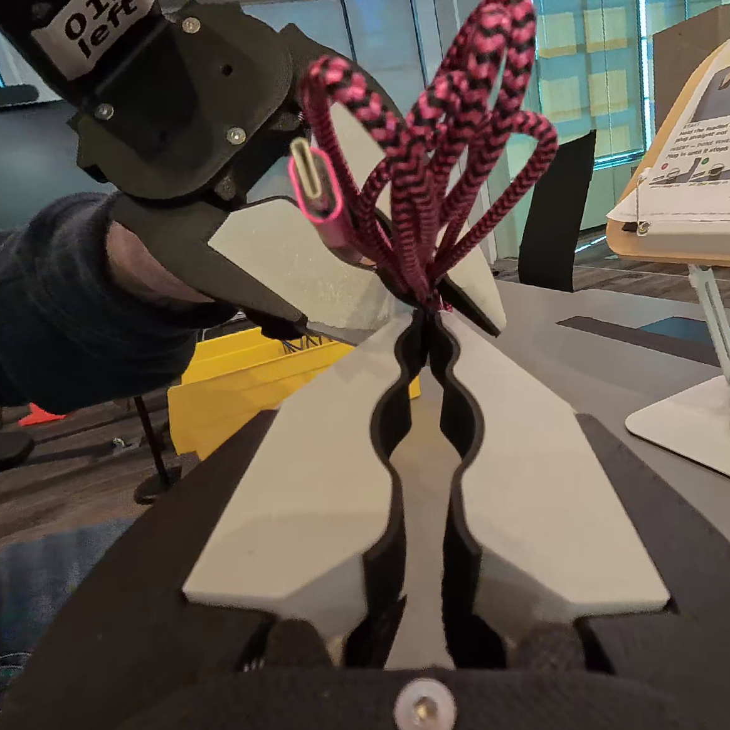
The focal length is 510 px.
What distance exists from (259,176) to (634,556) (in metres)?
0.17

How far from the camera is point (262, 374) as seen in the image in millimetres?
567

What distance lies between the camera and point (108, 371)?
1.091ft

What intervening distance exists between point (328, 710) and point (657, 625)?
4.0cm

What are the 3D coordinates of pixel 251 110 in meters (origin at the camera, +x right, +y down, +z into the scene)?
(-0.034, -0.081, 0.168)

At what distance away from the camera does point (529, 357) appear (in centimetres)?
67.3

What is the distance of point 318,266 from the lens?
161mm

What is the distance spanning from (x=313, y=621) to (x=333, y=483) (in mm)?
20

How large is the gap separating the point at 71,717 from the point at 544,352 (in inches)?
27.20

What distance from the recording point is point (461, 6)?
190.11 inches

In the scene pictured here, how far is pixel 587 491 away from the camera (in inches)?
2.94

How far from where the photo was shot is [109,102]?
17.4cm

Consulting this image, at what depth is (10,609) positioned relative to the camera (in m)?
0.40

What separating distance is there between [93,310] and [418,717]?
0.923 ft

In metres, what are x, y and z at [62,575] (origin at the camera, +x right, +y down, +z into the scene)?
(-0.240, 0.172, 0.444)

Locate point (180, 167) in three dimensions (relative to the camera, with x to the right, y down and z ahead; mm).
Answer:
(-56, -62, 168)

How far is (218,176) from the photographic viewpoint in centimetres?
16.7
